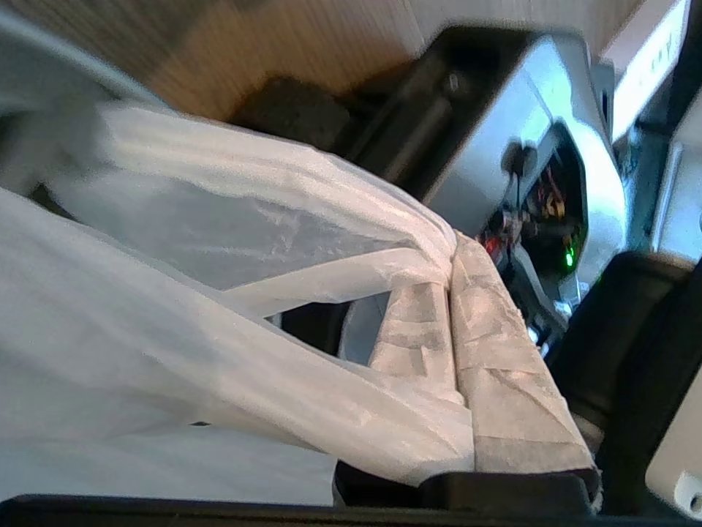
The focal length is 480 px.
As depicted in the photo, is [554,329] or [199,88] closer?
[199,88]

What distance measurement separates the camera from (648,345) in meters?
0.349

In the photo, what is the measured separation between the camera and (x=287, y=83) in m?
0.449

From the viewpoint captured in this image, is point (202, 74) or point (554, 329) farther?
point (554, 329)

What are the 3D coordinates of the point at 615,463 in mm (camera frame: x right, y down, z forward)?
(192, 146, 325)

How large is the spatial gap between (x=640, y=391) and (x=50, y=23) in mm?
506

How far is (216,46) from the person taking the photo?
0.450 meters

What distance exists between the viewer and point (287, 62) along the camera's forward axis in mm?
509

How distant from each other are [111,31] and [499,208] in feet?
1.105

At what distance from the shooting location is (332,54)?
545 mm

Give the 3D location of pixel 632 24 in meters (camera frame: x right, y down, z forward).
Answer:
(0.633, -0.540, 1.017)

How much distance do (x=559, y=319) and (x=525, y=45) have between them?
43.2cm

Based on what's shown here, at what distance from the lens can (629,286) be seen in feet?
1.259

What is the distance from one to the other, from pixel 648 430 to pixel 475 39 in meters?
0.311

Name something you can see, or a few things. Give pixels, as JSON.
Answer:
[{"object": "trash bag", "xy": [148, 321]}]

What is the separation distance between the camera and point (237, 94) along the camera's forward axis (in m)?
0.481

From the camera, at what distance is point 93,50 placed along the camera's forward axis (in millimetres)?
386
